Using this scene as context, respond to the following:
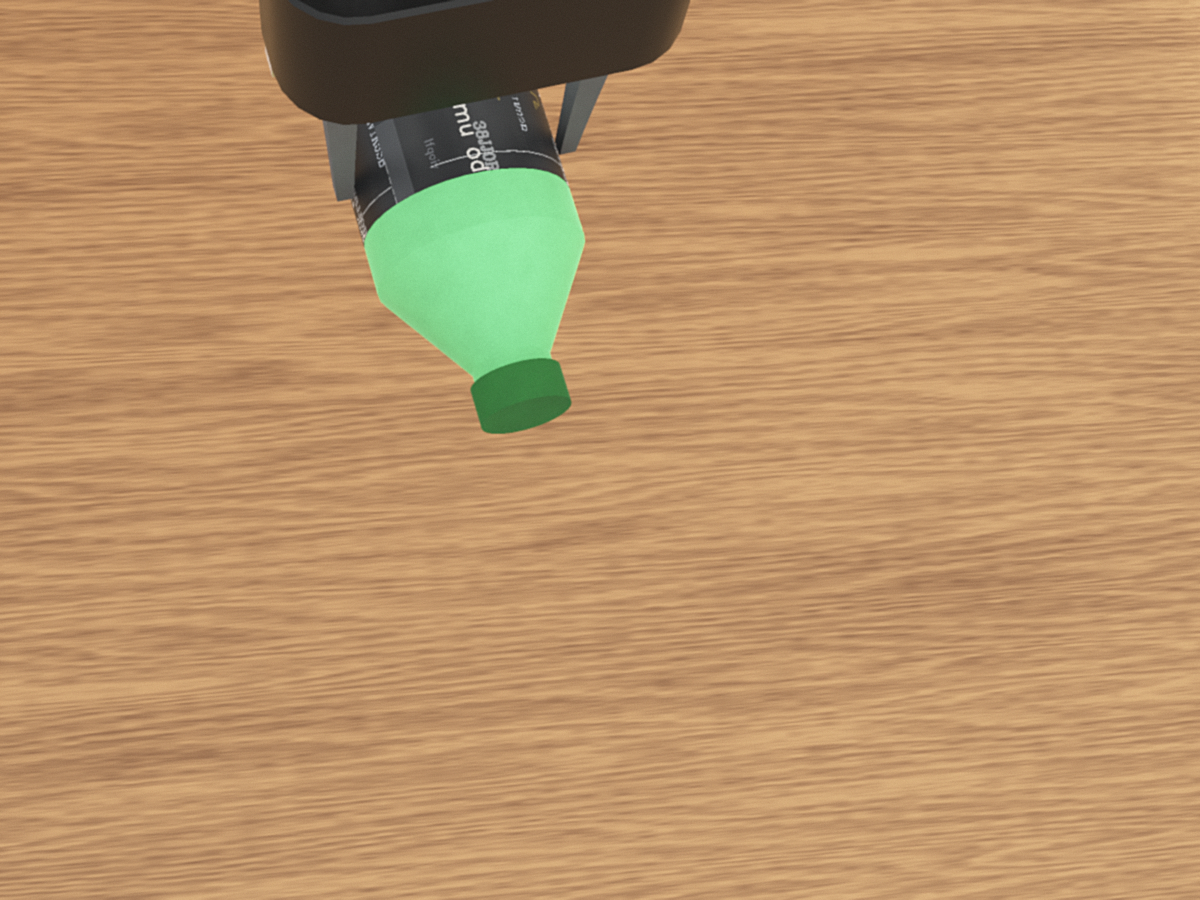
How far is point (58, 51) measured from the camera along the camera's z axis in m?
1.515

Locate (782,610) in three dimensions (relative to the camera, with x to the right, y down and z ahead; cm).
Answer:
(13.7, 12.1, 144.9)

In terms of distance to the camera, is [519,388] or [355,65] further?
[519,388]

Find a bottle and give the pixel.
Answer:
(475, 245)

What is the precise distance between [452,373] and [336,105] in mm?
961

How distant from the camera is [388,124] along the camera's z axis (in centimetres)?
60.8

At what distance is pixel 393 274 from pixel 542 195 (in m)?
0.053

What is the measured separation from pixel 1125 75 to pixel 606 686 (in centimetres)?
70.0

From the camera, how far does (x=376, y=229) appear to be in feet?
2.003

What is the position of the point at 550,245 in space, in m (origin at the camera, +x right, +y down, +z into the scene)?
(-0.016, -0.064, 0.606)

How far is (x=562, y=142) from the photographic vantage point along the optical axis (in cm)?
62.9

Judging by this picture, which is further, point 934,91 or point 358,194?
point 934,91

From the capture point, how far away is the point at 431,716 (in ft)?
4.555

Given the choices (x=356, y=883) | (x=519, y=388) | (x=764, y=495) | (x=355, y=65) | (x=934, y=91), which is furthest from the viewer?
(x=934, y=91)

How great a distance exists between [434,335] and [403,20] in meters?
0.152

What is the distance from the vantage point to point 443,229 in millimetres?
595

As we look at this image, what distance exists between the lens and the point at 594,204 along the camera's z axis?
1.535 metres

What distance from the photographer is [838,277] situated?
5.062ft
